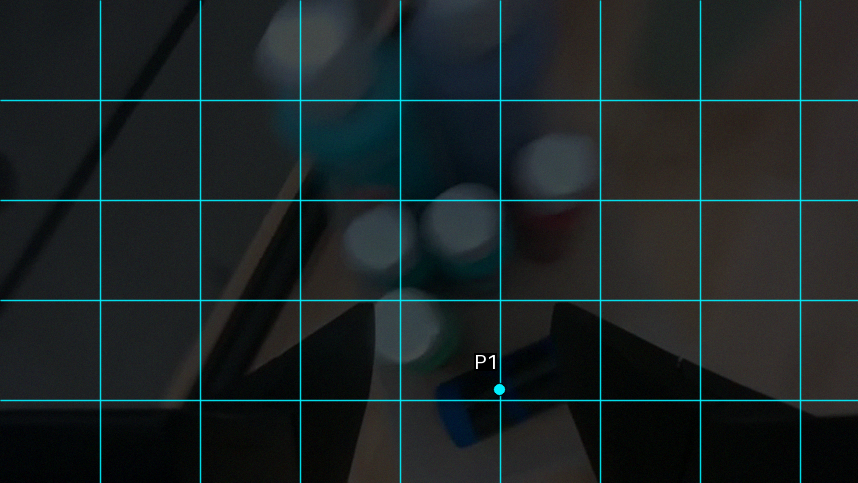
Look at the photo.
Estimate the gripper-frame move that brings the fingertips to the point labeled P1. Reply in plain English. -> The arm brings its fingertips to the point labeled P1 by translating the gripper 22mm right, 82mm down and 77mm forward.
